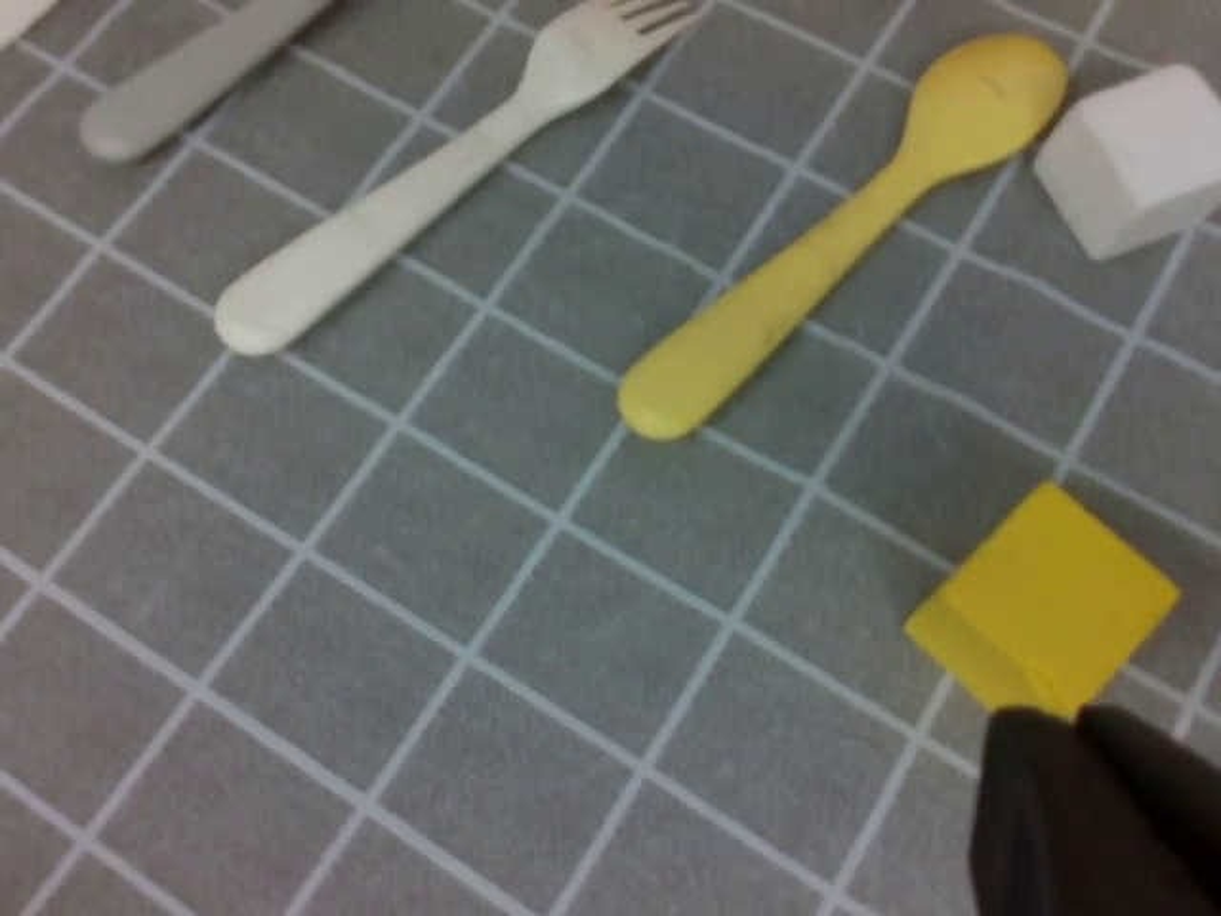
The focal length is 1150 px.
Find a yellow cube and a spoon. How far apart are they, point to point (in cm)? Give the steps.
Yellow cube: at (1044, 602), depth ~ 23.4 cm
Spoon: at (840, 241), depth ~ 29.7 cm
Gap in the image plane ~ 9.0 cm
Depth gap = 29.7 - 23.4 = 6.3 cm
Straight-line distance = sqrt(gap in the image plane**2 + depth gap**2) = sqrt(9.0**2 + 6.3**2) = 11.0 cm
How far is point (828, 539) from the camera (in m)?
0.276
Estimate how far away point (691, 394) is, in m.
0.279
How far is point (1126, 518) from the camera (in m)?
0.277
